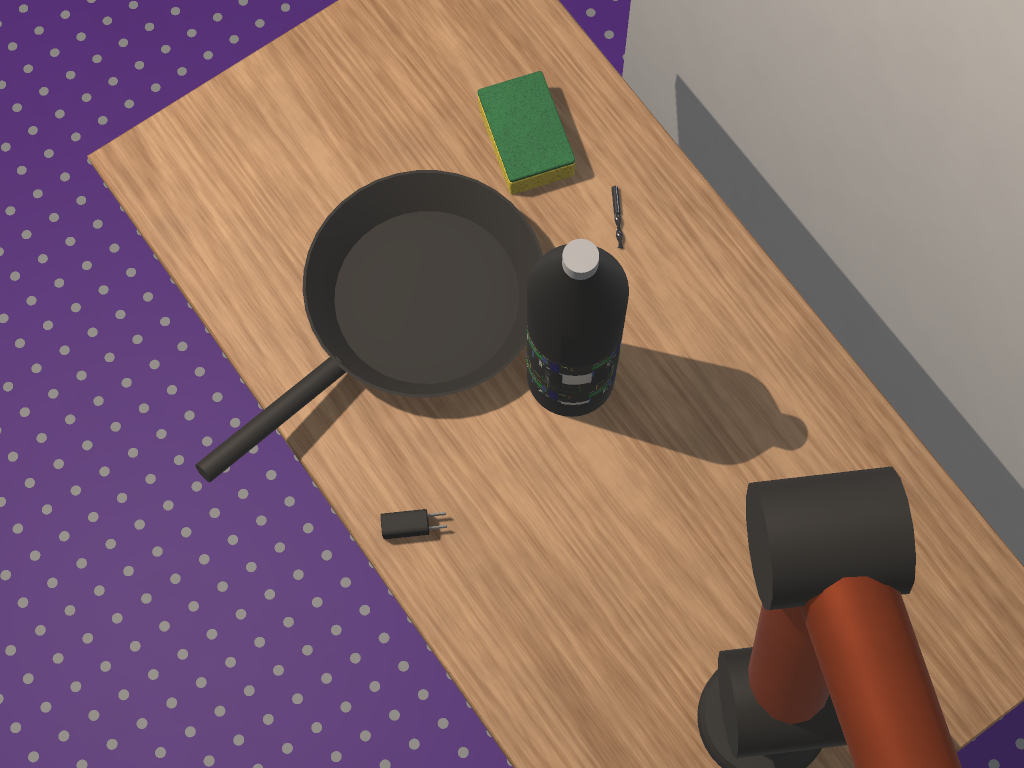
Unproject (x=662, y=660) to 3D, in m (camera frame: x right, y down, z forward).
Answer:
(0.142, 0.260, 1.579)

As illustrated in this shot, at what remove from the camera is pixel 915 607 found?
1.592m

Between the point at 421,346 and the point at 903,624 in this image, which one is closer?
the point at 903,624

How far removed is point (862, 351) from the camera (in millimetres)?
2320

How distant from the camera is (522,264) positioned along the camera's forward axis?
1.684 m

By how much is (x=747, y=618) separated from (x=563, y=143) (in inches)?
20.04

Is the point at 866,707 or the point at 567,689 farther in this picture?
the point at 567,689

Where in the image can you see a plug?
(407,523)

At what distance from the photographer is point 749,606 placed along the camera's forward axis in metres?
1.594

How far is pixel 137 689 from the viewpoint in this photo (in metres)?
2.441

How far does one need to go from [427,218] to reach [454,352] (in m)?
0.148

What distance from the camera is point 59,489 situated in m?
2.534

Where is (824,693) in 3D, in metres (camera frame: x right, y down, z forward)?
(0.249, 0.246, 1.337)

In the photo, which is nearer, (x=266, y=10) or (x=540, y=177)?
(x=540, y=177)

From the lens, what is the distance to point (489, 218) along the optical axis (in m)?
1.699

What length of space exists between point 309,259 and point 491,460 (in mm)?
268

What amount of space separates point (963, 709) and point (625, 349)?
470 millimetres

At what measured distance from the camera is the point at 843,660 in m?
1.127
